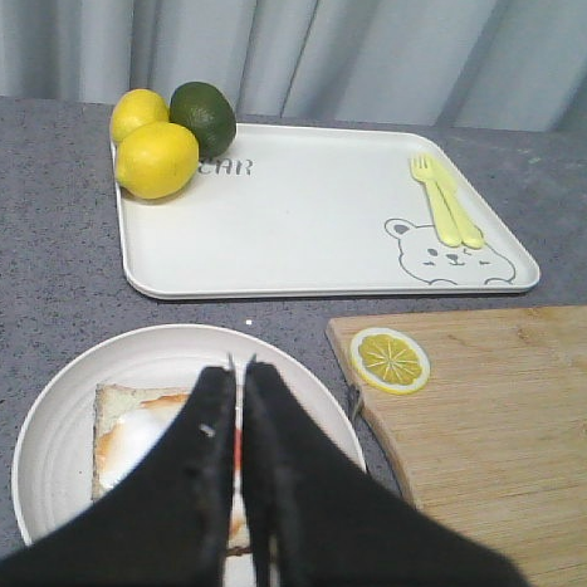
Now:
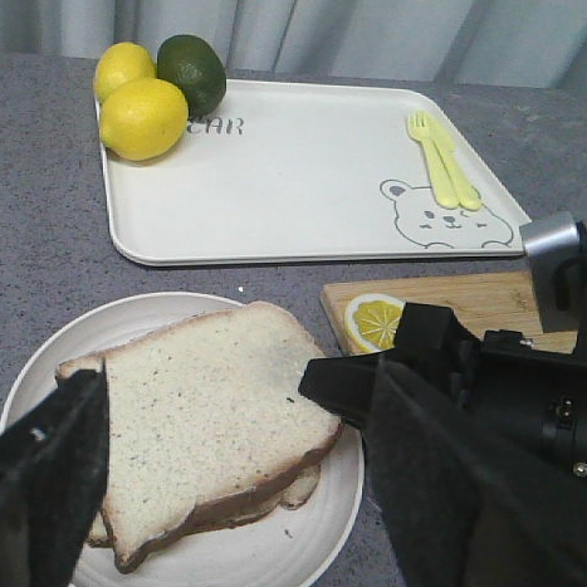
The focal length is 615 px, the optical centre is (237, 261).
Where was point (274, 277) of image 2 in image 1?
[281, 311]
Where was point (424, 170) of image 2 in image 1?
[427, 209]
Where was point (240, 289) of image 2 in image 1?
[248, 322]
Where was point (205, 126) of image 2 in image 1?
[215, 167]
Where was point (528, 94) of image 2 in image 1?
[529, 137]
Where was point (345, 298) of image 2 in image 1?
[350, 332]
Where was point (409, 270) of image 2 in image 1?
[413, 306]
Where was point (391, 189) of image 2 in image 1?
[395, 227]
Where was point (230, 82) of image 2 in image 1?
[240, 126]
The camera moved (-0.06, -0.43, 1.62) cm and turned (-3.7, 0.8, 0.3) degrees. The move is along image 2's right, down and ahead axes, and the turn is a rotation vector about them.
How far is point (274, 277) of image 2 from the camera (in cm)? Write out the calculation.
Match in image 1: (281, 311)
Lens distortion: small
With the camera's turn undone = (281, 311) rotated by (3.7, -0.8, -0.3) degrees = (272, 271)
Disparity in y = 271 − 277 = -6 px, too small to triangulate
Depth by eye ≈ 46.9 cm
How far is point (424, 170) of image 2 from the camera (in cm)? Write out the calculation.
Match in image 1: (427, 209)
Lens distortion: small
With the camera's turn undone = (427, 209) rotated by (3.7, -0.8, -0.3) degrees = (419, 168)
Disparity in x = 419 − 424 = -5 px, too small to triangulate
Depth by eye ≈ 61.0 cm
